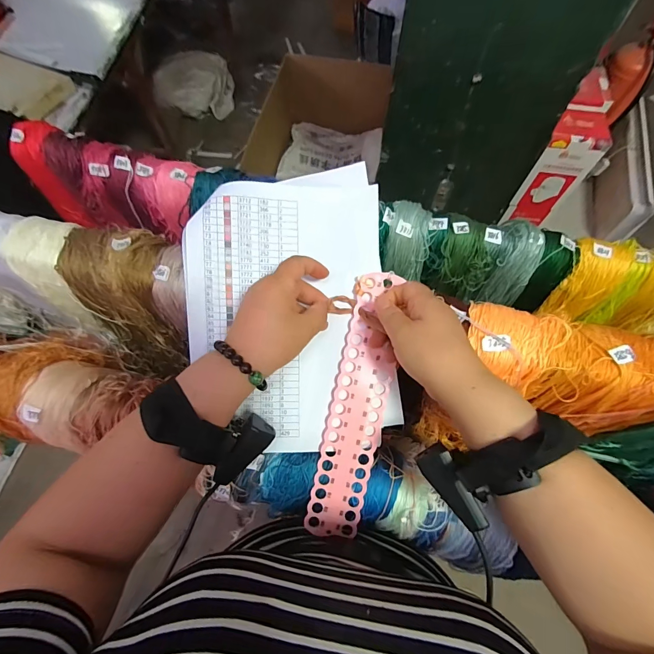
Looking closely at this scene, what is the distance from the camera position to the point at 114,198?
0.590 m

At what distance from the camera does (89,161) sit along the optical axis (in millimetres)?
562

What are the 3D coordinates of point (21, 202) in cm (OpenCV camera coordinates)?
(-53.4, -21.5, 60.6)

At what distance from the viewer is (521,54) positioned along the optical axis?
2.472 feet

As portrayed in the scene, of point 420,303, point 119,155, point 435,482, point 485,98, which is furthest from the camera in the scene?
point 485,98

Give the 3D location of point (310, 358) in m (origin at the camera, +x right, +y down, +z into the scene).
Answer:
(-0.020, 0.037, 0.385)

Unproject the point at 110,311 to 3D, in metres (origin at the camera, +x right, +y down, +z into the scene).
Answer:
(-0.288, -0.019, 0.453)

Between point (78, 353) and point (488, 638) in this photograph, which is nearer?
point (488, 638)

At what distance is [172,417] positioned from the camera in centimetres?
26.7

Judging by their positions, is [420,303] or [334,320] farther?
[334,320]

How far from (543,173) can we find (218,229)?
1011mm

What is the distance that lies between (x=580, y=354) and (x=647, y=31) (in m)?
1.329

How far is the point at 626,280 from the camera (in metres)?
0.525

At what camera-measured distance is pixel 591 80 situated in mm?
999

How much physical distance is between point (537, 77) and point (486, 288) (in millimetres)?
531

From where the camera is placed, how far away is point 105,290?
42.8 cm

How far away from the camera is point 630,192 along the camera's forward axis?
115.5 centimetres

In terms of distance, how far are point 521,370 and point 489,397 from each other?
138 millimetres

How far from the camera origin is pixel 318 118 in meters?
1.750

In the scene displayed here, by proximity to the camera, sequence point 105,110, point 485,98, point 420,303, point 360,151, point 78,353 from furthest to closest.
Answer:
point 360,151, point 105,110, point 485,98, point 78,353, point 420,303

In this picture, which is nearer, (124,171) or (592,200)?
(124,171)

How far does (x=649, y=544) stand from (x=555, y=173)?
1039mm

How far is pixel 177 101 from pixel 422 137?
1855 millimetres
